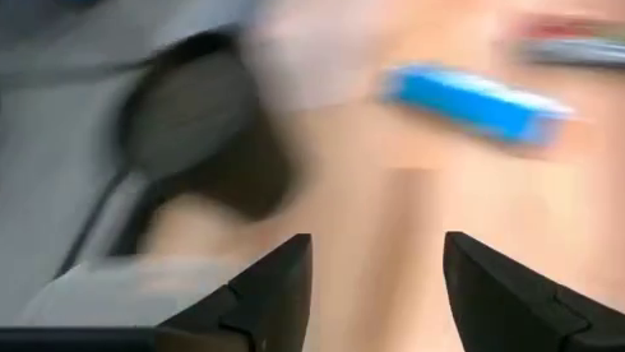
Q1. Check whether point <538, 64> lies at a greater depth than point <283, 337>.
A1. yes

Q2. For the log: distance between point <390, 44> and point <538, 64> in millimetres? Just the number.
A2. 123

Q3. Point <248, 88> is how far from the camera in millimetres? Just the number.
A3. 254

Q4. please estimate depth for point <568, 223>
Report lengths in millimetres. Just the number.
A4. 221

